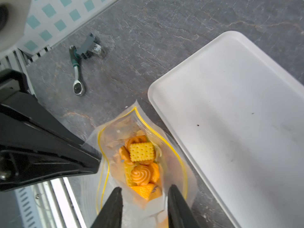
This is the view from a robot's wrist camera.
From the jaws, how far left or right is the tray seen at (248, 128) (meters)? Taken left-right from the claw, the tray seen at (248, 128) is located 0.218 m right.
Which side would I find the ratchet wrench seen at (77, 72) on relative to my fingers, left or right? Relative to the end effector, the ratchet wrench seen at (77, 72) falls on the left.
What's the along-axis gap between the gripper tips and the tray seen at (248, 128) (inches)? Depth-wise, along the approach, the tray seen at (248, 128) lies in front of the fingers by 7.5 in.
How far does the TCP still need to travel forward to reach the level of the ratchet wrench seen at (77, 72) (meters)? Depth-wise, along the approach, the ratchet wrench seen at (77, 72) lies in front of the fingers by 0.331 m.
